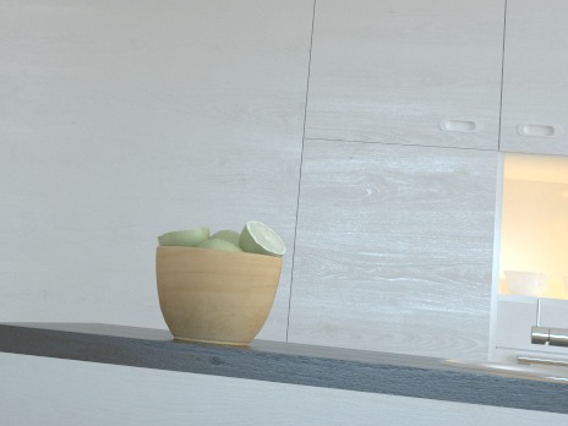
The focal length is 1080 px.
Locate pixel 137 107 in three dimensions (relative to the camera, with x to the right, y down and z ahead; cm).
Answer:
(-48, -35, 352)

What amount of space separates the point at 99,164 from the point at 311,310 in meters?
0.83

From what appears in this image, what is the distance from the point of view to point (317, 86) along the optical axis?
344 centimetres

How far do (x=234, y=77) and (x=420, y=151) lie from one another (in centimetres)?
64

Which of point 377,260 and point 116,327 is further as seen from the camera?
point 377,260

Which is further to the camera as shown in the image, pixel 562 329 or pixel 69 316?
pixel 69 316

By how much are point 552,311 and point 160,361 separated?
196 cm

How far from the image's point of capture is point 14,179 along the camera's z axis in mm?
3550

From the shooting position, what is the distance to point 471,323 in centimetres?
330

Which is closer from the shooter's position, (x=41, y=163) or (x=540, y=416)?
(x=540, y=416)

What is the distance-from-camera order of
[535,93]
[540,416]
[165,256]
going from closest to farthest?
1. [540,416]
2. [165,256]
3. [535,93]

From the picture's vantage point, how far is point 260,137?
3.45 meters

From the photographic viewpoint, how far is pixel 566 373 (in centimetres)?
202

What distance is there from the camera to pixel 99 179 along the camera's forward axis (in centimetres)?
351

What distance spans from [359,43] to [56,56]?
1.01 metres

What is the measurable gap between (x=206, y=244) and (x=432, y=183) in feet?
5.77

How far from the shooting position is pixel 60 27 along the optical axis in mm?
3582

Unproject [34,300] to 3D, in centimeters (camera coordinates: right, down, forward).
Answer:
(-80, 28, 350)

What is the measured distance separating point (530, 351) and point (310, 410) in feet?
6.21

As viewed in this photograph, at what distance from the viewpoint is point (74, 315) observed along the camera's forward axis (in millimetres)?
3476

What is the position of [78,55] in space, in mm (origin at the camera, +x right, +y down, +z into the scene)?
(-685, -524, 3563)

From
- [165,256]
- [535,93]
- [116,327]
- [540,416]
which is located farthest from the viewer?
[535,93]

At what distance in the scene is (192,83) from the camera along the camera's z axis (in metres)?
3.50
